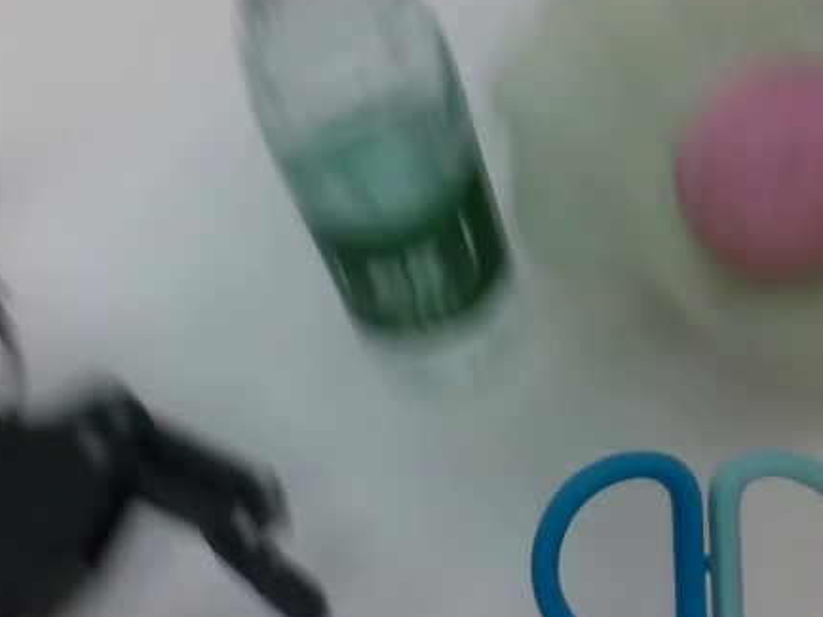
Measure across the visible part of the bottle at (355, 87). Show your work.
Actual size ≈ 5.6 cm
Opposite edges: (257, 118), (452, 58)
Apparent size = √((452 − 257)² + (118 − 58)²) = 204 px
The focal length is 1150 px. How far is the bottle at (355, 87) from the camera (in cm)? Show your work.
Depth = focal length × actual size ÷ apparent size = 1150 × 5.6 ÷ 204 = 31.6 cm
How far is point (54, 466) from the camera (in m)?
0.259
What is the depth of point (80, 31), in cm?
54.9
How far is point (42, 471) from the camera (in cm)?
25.9
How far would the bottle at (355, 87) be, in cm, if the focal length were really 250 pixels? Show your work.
Depth = focal length × actual size ÷ apparent size = 250 × 5.6 ÷ 204 = 6.9 cm
